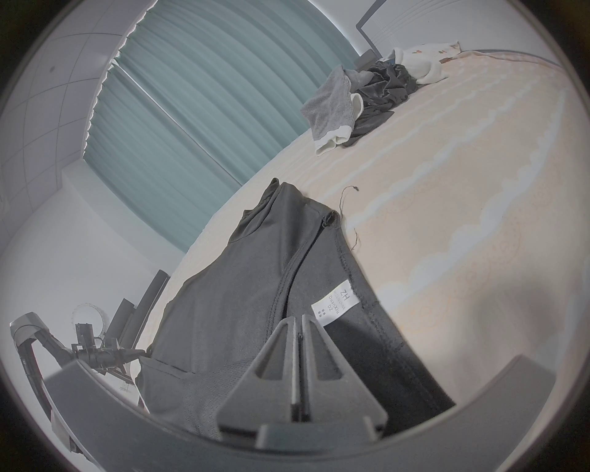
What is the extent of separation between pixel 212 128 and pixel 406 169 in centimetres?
171.4

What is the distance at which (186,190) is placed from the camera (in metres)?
1.600

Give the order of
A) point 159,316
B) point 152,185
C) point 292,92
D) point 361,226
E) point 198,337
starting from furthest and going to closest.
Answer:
1. point 152,185
2. point 292,92
3. point 159,316
4. point 198,337
5. point 361,226

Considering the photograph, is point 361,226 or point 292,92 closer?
point 361,226

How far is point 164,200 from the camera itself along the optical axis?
1648 millimetres

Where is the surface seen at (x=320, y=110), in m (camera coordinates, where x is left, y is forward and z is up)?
(-0.063, 0.324, 0.304)

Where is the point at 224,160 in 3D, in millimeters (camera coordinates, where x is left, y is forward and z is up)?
(707, 1444, 762)

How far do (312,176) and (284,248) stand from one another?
0.551 ft

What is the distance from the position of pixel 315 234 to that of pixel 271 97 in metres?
1.570

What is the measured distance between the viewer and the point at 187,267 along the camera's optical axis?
2.050ft

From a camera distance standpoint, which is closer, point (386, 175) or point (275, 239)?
point (386, 175)

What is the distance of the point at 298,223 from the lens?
0.189 metres

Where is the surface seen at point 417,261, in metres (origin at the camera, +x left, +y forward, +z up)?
(-0.073, 0.079, -0.015)

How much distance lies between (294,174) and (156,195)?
7.120 ft

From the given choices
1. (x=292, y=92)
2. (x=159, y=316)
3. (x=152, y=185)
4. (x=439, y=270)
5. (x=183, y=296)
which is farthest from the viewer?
(x=152, y=185)

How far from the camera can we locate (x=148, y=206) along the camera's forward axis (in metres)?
1.674

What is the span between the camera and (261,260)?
20.0cm

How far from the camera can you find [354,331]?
0.259 feet

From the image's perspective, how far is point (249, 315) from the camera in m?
0.141

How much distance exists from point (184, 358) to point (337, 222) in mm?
268

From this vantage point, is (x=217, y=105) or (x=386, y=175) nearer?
(x=386, y=175)

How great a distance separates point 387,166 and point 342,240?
107 millimetres

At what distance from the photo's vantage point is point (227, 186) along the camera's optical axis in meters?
1.623
